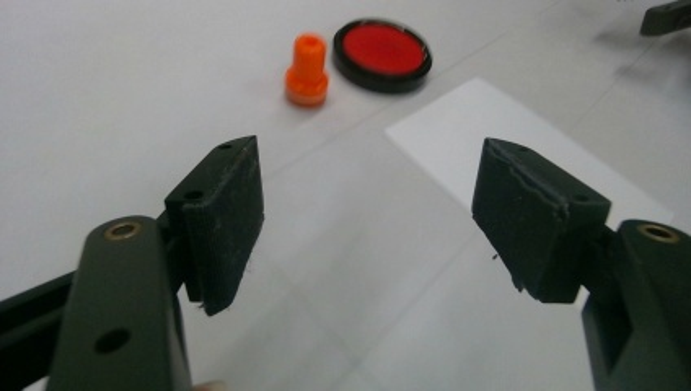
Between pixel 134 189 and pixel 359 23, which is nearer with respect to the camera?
pixel 134 189

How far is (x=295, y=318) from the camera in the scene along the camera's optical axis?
0.471 ft

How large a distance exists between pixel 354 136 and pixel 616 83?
0.772 ft

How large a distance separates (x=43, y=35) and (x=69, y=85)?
0.05 m

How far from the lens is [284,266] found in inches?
6.12

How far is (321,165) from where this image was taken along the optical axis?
19.0 centimetres

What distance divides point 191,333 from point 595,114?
29.1 centimetres

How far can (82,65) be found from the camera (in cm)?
20.3

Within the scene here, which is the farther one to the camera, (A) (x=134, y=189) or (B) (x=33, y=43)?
(B) (x=33, y=43)

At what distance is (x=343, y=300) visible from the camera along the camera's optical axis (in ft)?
0.49

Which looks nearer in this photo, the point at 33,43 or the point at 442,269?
the point at 442,269

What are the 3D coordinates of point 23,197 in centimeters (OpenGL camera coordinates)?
(-14.1, -0.1, -15.3)

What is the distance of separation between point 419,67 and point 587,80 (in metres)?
0.15

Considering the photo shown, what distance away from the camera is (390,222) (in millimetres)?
177

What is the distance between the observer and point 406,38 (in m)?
0.25

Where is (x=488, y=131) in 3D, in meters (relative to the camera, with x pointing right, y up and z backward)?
(0.092, 0.042, -0.227)

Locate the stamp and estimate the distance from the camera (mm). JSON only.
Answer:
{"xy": [307, 70], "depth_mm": 195}

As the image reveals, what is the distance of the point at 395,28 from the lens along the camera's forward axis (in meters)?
0.25
